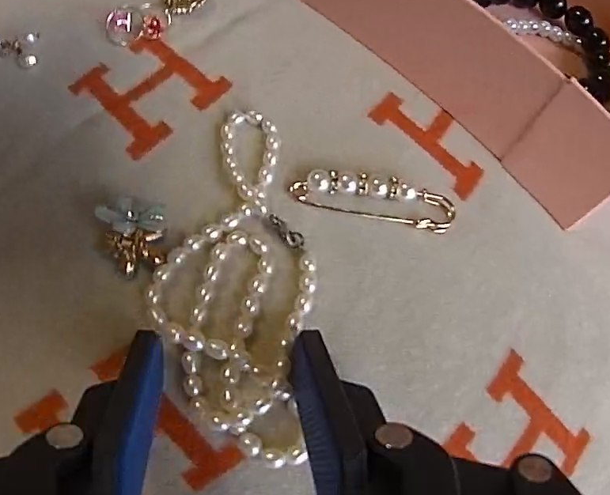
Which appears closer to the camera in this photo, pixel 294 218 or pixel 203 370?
pixel 203 370

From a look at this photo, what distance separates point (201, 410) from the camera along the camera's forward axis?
0.402 feet

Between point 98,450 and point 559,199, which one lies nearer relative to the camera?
point 98,450

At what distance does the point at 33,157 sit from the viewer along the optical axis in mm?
144

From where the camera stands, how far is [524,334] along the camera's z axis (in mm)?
145

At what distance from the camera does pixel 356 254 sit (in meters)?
0.147

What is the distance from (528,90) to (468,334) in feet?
0.258

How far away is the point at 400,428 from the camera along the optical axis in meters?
0.083

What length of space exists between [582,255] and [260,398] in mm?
126

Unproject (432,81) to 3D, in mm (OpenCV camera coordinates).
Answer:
(49, -61, 169)

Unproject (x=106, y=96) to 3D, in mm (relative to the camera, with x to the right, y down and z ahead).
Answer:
(-70, -54, 157)

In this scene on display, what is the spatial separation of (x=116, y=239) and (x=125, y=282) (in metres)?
0.013

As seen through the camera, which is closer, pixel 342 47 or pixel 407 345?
pixel 407 345

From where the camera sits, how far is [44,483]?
61 millimetres

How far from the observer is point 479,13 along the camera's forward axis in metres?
0.132

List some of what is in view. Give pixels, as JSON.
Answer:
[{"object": "white pearl strand", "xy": [233, 299]}]

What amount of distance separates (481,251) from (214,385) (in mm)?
94

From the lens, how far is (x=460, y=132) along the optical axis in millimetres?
171
